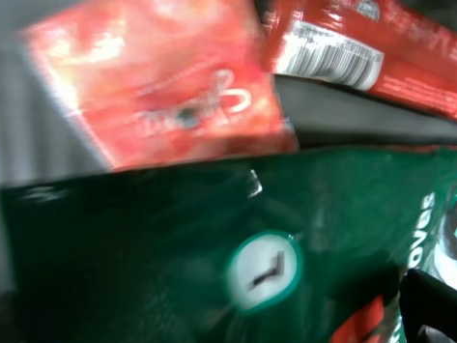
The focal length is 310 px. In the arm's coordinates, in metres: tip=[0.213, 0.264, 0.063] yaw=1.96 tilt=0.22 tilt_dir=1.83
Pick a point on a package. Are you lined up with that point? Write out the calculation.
Package: at (157, 80)
Spot straight below the gripper: (214, 205)
Gap right in the picture: about -0.017 m
Gap up in the picture: about 0.058 m
Picture right, in the arm's axes = (cos(yaw), sin(yaw)) = (cos(1.96), sin(1.96)) = (-0.379, 0.925)
Picture up, in the arm's axes = (-sin(yaw), cos(yaw)) = (-0.925, -0.379)
Move = gap right * picture right + gap up * picture up = -0.017 * (-0.379, 0.925) + 0.058 * (-0.925, -0.379) = (-0.047, -0.038) m
Target = tip + move = (0.213, 0.264) + (-0.047, -0.038) = (0.166, 0.226) m
Distance to move = sqrt((-0.047)^2 + (-0.038)^2) = 0.060 m
Lined up (within 0.02 m)? 0.060 >= 0.02, so no
